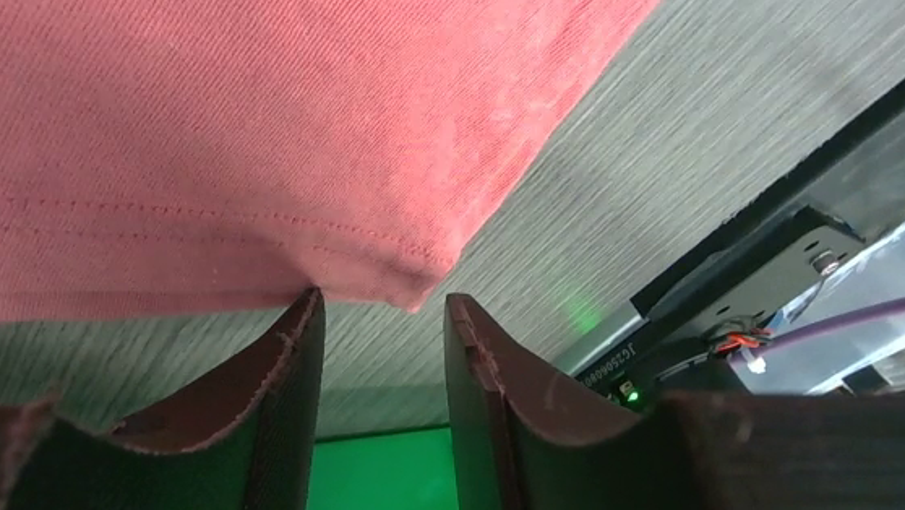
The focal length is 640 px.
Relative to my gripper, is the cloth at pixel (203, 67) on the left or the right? Left for the cloth at pixel (203, 67).
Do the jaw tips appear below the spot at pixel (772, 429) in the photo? No.
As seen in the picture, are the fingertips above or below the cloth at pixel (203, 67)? In the picture, the fingertips are below the cloth at pixel (203, 67).
